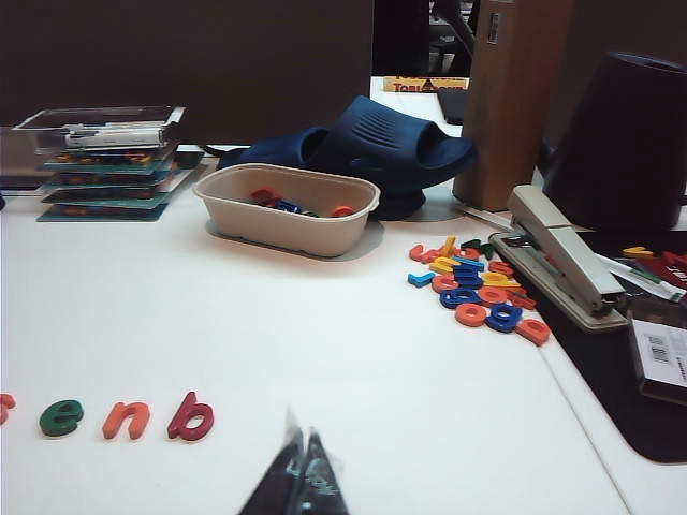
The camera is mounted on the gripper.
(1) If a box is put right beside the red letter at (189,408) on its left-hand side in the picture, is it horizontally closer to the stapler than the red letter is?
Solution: No
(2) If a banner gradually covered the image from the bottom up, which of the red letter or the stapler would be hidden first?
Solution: The red letter
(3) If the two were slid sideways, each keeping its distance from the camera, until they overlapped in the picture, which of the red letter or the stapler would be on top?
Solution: The red letter
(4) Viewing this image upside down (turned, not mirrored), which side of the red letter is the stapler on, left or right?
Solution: Left
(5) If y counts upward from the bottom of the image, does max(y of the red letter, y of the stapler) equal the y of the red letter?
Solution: No
